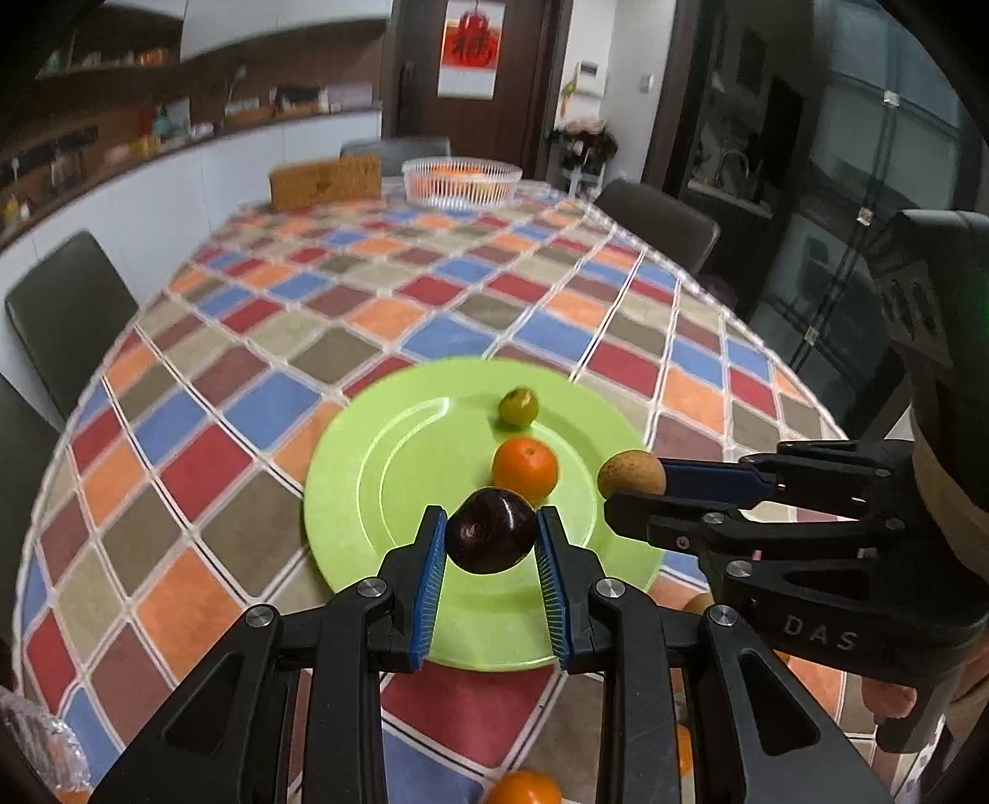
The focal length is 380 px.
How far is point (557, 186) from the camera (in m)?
1.90
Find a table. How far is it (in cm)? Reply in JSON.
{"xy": [259, 347], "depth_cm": 31.7}
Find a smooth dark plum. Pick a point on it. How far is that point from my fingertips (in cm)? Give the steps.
Where the fingertips would meet: at (490, 519), depth ≈ 13.1 cm
Smooth dark plum: at (489, 537), depth ≈ 10.4 cm
Forward = object depth - fingertip depth = 10.4 - 13.1 = -2.7 cm
Right of the fingertips ≈ 0.0 cm
Down from the fingertips ≈ -0.2 cm
Total distance = √(forward² + right² + down²) = √((-2.7)² + 0.0² + (-0.2)²) = 2.7 cm
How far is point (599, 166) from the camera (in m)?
1.71
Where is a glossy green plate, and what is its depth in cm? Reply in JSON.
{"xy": [371, 495], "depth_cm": 21.5}
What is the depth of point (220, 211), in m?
1.29
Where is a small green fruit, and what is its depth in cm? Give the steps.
Position in the image: (518, 407)
Edge pixels: (497, 408), (538, 408)
Size in the image = 538 - 497 = 41 px
Physical size ≈ 2.8 cm
Depth = focal length × physical size / size in the image = 380 × 2.8 / 41 = 26.0 cm
